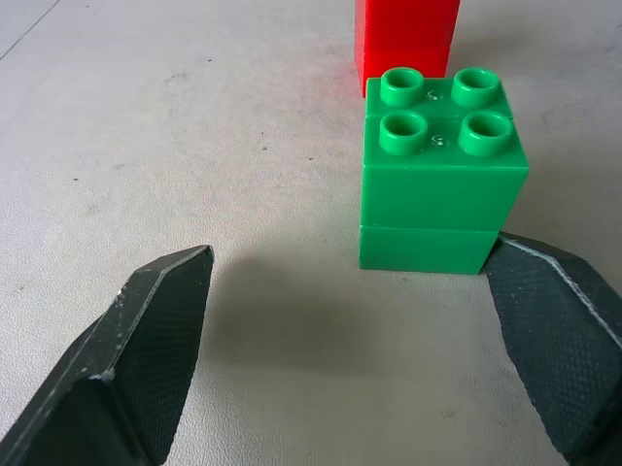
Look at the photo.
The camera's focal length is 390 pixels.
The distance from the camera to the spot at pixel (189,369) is 0.081 meters.
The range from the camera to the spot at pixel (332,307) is 0.098 meters.
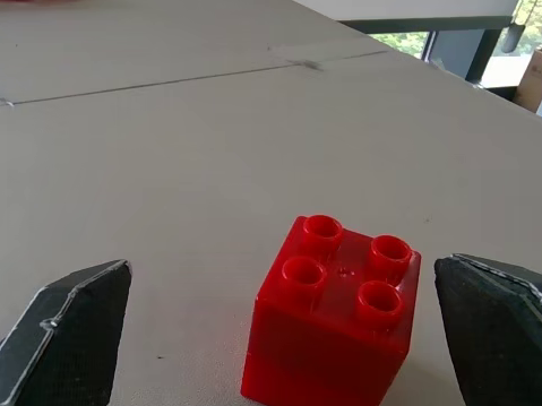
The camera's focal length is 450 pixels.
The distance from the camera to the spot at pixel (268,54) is 0.314 meters.
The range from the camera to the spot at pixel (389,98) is 0.279 meters.
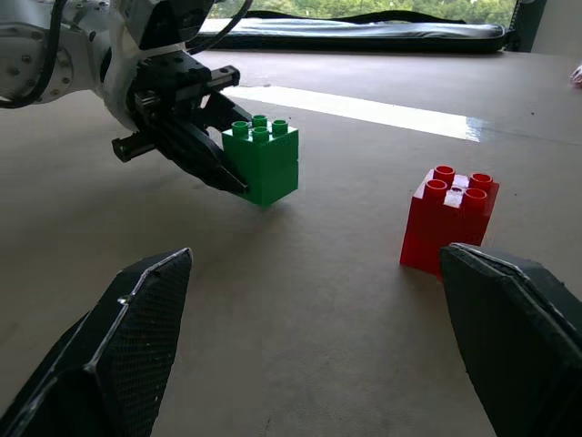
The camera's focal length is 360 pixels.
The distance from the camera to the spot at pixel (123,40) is 0.216 meters.
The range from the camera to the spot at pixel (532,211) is 0.203 meters.
